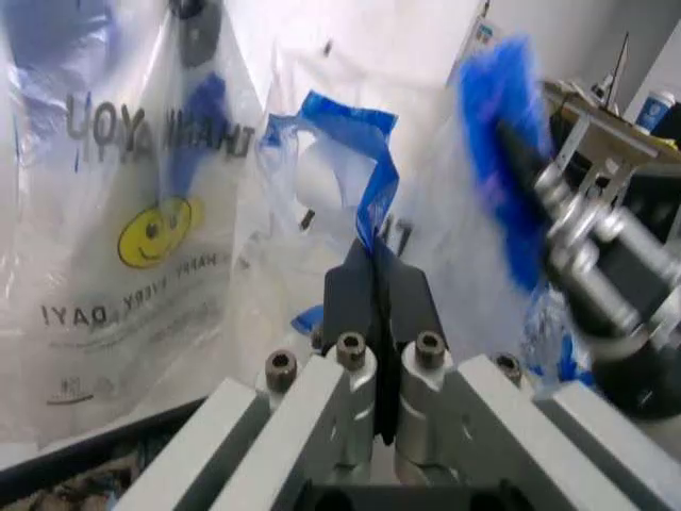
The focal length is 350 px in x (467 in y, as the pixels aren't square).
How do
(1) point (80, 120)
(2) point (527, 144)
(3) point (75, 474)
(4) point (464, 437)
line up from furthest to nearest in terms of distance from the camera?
(3) point (75, 474), (1) point (80, 120), (2) point (527, 144), (4) point (464, 437)

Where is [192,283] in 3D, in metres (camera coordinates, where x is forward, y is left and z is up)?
(0.449, 0.191, -0.026)

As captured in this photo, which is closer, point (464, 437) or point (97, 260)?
point (464, 437)

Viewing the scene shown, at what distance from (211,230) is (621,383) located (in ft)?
1.407

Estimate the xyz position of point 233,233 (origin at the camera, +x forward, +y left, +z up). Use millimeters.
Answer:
(470, 142, 24)

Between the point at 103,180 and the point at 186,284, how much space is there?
160 mm

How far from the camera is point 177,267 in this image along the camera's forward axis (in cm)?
41.2

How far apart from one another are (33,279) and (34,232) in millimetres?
31

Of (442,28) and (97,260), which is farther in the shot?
(442,28)

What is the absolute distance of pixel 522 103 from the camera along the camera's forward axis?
21.5 centimetres

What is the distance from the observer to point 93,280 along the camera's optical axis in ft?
1.039

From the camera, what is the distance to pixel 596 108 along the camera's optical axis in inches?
56.89

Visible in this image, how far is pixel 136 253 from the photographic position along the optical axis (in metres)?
0.338

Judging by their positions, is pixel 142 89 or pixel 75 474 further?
pixel 75 474

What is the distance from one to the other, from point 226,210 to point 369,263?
14.35 inches

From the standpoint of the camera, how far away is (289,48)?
425 mm

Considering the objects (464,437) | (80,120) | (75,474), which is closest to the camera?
(464,437)

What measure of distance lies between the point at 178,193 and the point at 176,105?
0.229 ft

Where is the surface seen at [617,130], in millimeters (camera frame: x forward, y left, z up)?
(1422, -1156, 394)

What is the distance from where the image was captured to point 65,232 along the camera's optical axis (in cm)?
29.8

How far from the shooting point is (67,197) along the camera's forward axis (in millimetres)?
293

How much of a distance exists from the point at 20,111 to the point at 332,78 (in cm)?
34.1

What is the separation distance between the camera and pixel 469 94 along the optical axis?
212 mm
